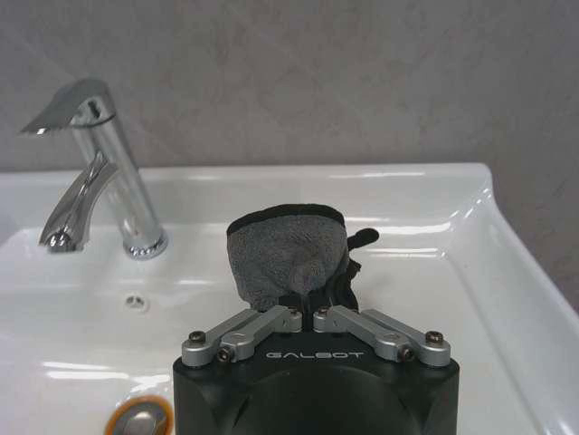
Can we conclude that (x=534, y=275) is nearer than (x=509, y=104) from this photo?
Yes

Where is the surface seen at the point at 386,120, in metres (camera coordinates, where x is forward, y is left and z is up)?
(0.399, -0.116, 0.115)

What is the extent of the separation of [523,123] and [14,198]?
607mm

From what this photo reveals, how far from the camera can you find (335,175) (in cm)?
41.0

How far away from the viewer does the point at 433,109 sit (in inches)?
15.38

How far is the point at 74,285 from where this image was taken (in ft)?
1.251

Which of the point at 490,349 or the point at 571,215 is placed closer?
the point at 490,349

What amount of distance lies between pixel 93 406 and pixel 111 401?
1.9cm

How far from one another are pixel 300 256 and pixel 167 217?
27.2cm

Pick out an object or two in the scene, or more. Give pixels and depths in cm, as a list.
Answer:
- washbasin (469,271): 36.3 cm
- tap (99,172): 30.4 cm
- towel (284,257): 21.0 cm

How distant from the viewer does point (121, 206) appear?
0.367 metres

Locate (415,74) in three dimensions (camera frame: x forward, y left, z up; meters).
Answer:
(0.367, -0.138, 0.154)

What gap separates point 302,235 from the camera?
21.3 centimetres

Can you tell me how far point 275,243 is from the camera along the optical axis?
214 millimetres

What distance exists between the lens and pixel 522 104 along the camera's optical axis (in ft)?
1.273

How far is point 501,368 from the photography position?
28.9cm

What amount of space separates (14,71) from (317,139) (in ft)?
1.076

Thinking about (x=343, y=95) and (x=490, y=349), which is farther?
(x=343, y=95)
